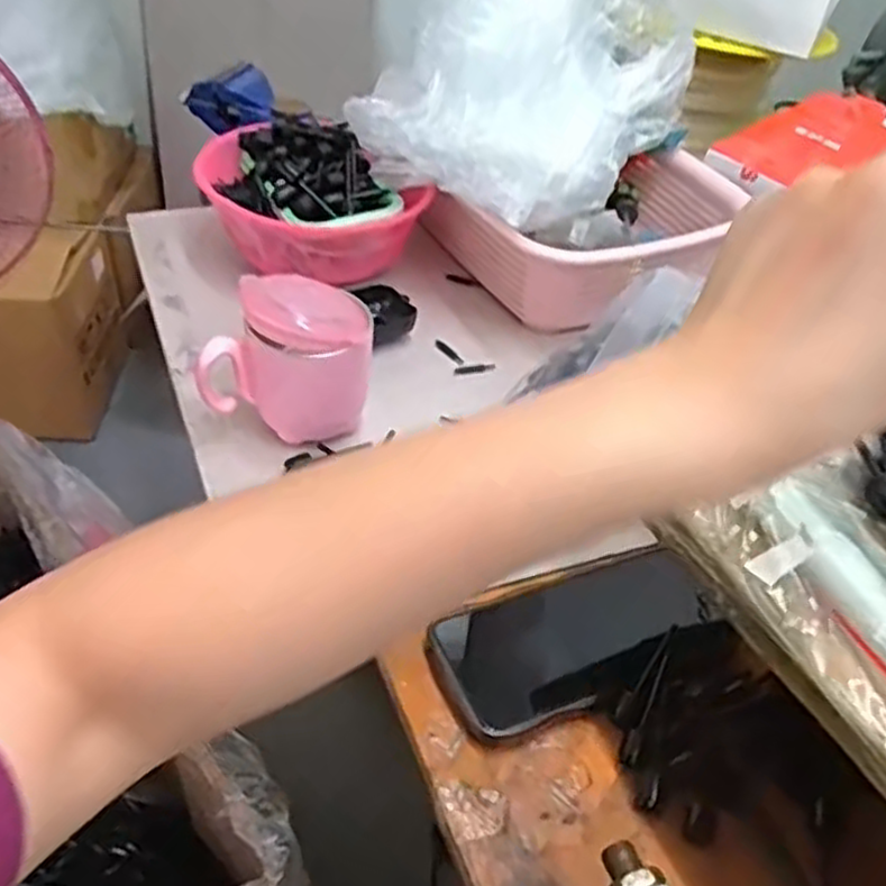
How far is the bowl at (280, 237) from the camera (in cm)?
68.4
